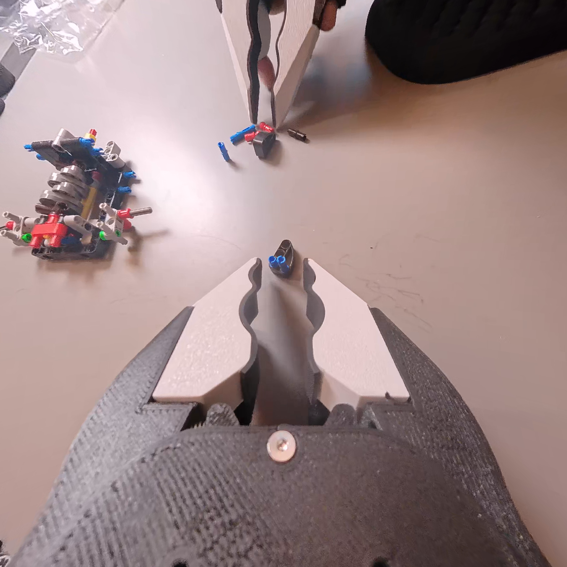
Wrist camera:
depth order the spot at (544, 324) vs the spot at (535, 196) - farther: The spot at (535, 196)
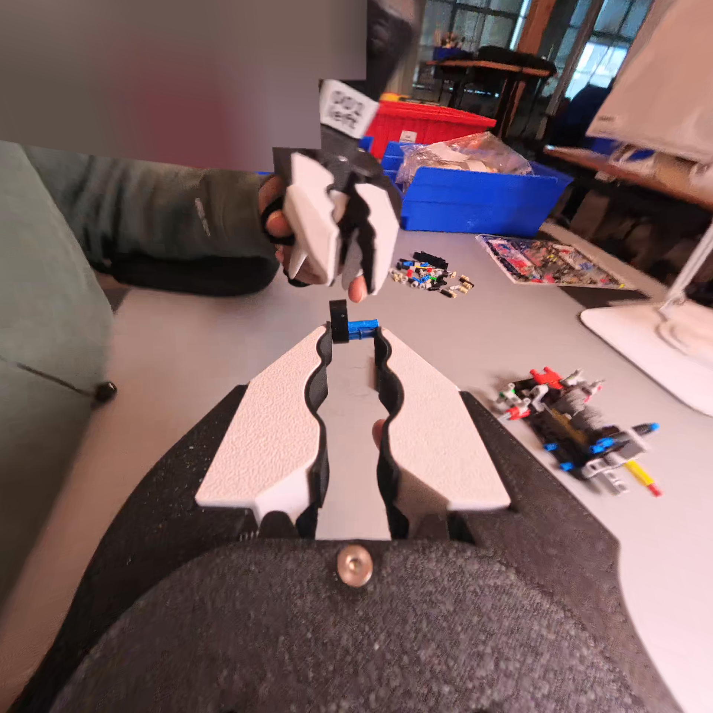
depth order the spot at (355, 445) vs the spot at (570, 256) - farther: The spot at (570, 256)
